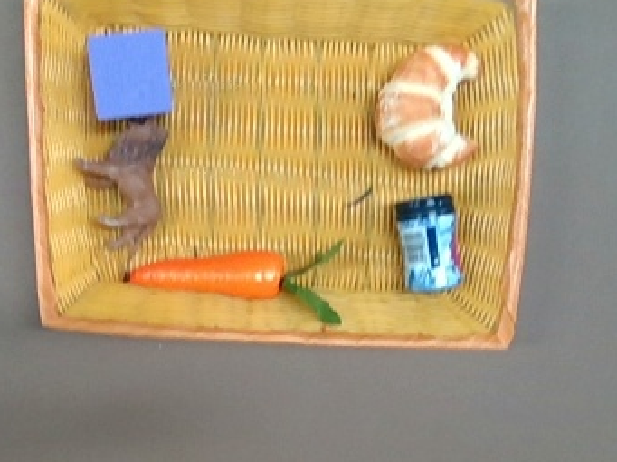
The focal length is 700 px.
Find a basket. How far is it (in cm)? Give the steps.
Location: (275, 162)
Edge pixels: (29, 147), (530, 164)
Span in the image = sqrt((530 - 29)**2 + (164 - 147)**2) = 501 px
Real span ~ 39.4 cm
Depth = focal length * real span / span in the image = 700 * 39.4 / 501 = 55.0 cm
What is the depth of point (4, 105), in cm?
60.5
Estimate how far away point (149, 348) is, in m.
0.639
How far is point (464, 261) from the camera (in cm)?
61.0
